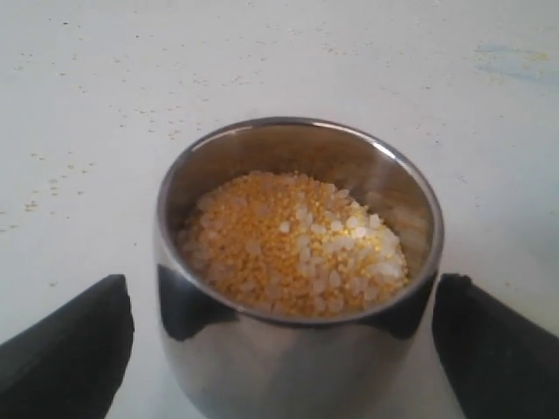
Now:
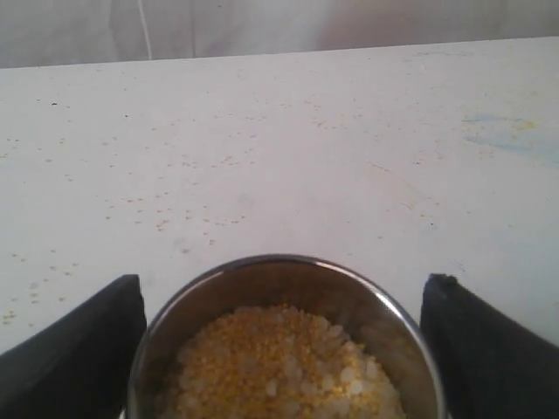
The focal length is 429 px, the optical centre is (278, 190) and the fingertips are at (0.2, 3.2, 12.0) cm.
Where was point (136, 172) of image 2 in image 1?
[148, 87]
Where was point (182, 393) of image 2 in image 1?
[203, 229]
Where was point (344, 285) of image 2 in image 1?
[349, 149]
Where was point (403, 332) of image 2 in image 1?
[405, 181]
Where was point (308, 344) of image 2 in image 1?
[317, 200]
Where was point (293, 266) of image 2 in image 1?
[298, 131]
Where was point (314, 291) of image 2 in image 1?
[324, 162]
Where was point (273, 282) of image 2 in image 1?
[284, 152]
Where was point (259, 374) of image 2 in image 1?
[273, 217]
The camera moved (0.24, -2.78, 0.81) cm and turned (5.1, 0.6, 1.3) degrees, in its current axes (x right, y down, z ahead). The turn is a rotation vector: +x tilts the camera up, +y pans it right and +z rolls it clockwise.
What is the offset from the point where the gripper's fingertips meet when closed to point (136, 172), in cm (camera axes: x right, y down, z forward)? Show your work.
Same point in image 1: (148, 87)
Lens distortion: small
With the camera's turn undone = (148, 87) rotated by (-5.1, -0.6, -1.3) degrees = (143, 129)
Disparity in y = 129 - 172 = -43 px
Pixels from centre = 129 - 190 = -61 px
Depth = (focal length × move down - pixels from centre × move ahead) / disparity = (429 × (-2.78) - (-61) × 0.81) / (-43) = (-1192.62 - (-49.41)) / (-43) = -1143.21 / (-43) = 26.6 cm
Right of the camera = (x - centre x) × depth / focal length = (136 - 278) × 26.6 / 429 = -8.8 cm
Down from the camera = (y - centre y) × depth / focal length = (172 - 190) × 26.6 / 429 = -1.1 cm
From the fingertips = (right, down, depth) - fingertips = (-8.8, -1.1, 26.6) - (0.2, 3.2, 12.0) = (-9.0, -4.3, 14.6) cm
Between the fingers? no
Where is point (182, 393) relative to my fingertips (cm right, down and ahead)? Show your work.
Same point in image 1: (203, 229)
Lens distortion: small
With the camera's turn undone = (203, 229) rotated by (-5.1, -0.6, -1.3) degrees = (199, 270)
Disparity in y = 270 - 393 = -123 px
Pixels from centre = 270 - 190 = 80 px
Depth = (focal length × move down - pixels from centre × move ahead) / disparity = (429 × (-2.78) - 80 × 0.81) / (-123) = (-1192.62 - 64.8) / (-123) = -1257.42 / (-123) = 10.2 cm
Right of the camera = (x - centre x) × depth / focal length = (182 - 278) × 10.2 / 429 = -2.3 cm
Down from the camera = (y - centre y) × depth / focal length = (393 - 190) × 10.2 / 429 = 4.8 cm
From the fingertips = (right, down, depth) - fingertips = (-2.3, 4.8, 10.2) - (0.2, 3.2, 12.0) = (-2.5, 1.6, -1.8) cm
Between the fingers? maybe
